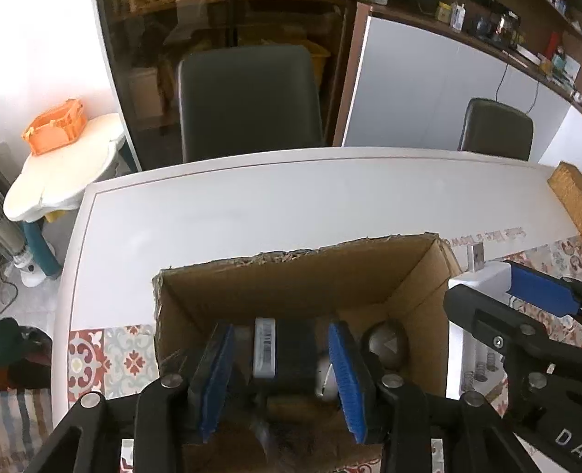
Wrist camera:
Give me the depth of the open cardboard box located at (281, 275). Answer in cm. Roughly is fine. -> 22 cm.
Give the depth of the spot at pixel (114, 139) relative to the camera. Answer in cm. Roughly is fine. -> Somewhere near 94 cm.
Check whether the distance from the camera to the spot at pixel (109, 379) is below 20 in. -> yes
